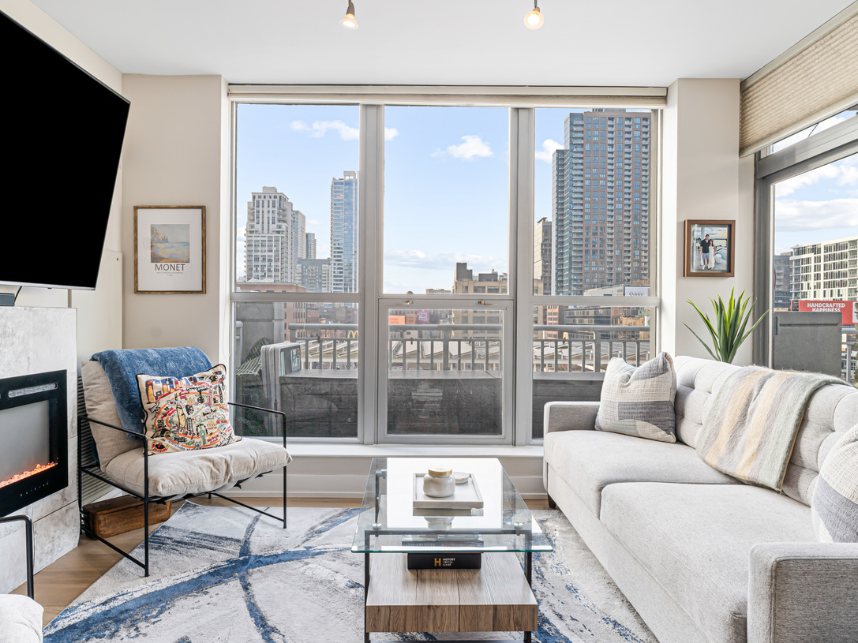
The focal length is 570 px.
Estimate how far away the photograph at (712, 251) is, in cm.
354.0
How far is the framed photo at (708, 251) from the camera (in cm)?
354.0
